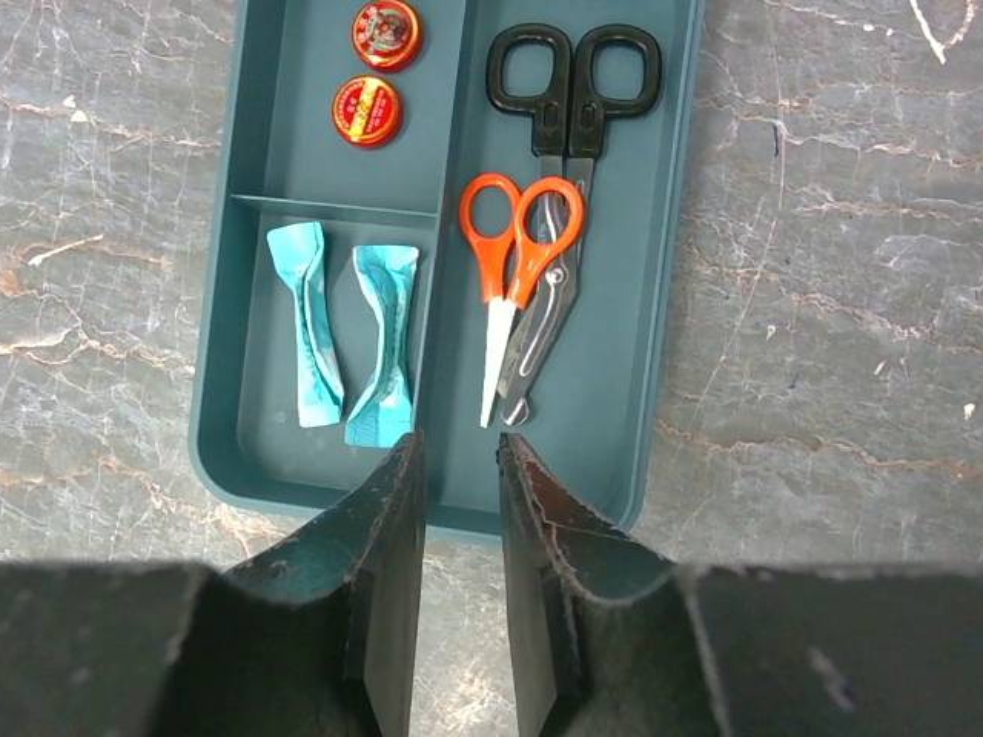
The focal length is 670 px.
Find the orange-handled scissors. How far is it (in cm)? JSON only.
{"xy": [536, 254], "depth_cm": 23.7}
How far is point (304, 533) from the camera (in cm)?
8.9
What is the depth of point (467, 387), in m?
0.248
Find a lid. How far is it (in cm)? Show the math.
Location: (383, 42)
Edge pixels: (354, 36), (421, 36)
Size in pixels = 421 - 354 = 67 px
Physical size ≈ 2.5 cm
Distance = focal length × physical size / size in pixels = 670 × 2.5 / 67 = 25.0 cm
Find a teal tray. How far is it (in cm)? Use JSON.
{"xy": [274, 467], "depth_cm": 25.4}
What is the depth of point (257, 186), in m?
0.249
